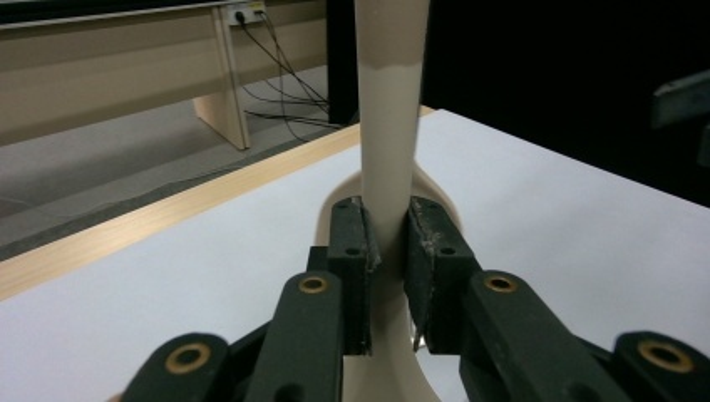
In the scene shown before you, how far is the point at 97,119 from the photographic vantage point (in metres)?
1.38

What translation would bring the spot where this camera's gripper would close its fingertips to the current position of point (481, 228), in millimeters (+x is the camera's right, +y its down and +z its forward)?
(135, 24, 301)

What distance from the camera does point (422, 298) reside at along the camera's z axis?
0.08 meters

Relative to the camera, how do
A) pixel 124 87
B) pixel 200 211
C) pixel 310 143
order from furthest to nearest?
pixel 124 87, pixel 310 143, pixel 200 211

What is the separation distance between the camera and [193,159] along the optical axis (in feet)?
5.89

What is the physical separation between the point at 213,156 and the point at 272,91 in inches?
27.24

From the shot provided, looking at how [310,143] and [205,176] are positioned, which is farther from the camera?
[205,176]

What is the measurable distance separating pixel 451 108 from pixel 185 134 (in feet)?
4.71

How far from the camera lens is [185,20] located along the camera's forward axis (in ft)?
4.63

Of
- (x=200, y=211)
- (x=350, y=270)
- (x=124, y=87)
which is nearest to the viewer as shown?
(x=350, y=270)

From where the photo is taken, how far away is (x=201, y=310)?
1.055 ft

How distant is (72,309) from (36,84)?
4.271ft

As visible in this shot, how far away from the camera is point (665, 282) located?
0.35 m

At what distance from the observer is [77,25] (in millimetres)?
1209

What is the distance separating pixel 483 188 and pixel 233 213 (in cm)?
31.7

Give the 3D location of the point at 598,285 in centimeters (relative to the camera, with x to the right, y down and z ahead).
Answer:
(23.7, 8.2, 35.0)

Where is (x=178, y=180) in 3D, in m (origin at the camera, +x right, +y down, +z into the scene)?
(-0.805, -0.098, 1.653)

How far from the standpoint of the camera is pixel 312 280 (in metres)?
0.07

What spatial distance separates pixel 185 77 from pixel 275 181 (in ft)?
4.25

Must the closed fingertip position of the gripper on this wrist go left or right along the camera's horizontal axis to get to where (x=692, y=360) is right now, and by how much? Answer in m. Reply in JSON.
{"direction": "right", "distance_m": 0.041}

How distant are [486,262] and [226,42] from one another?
153.3cm

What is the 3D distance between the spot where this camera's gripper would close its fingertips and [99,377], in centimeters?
28.7

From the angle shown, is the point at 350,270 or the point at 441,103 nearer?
the point at 350,270

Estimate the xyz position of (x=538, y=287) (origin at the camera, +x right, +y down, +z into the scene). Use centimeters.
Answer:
(17.7, 8.3, 34.8)

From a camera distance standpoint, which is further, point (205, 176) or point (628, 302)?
point (205, 176)

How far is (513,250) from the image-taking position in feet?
1.27

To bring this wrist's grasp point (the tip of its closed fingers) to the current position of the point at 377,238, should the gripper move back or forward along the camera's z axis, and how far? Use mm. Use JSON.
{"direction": "back", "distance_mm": 24}
